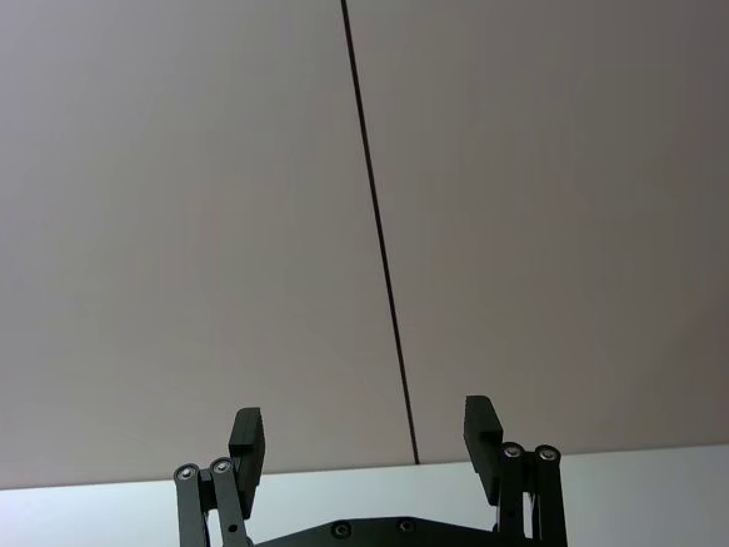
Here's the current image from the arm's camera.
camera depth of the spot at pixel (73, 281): 47.5 cm
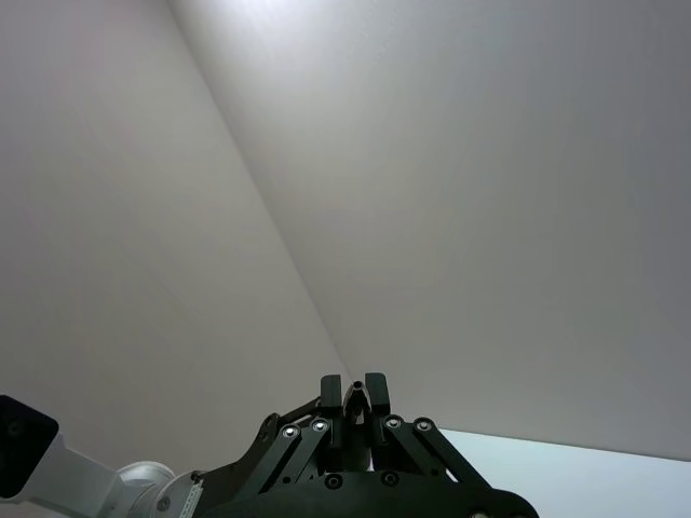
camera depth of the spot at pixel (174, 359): 72.5 cm
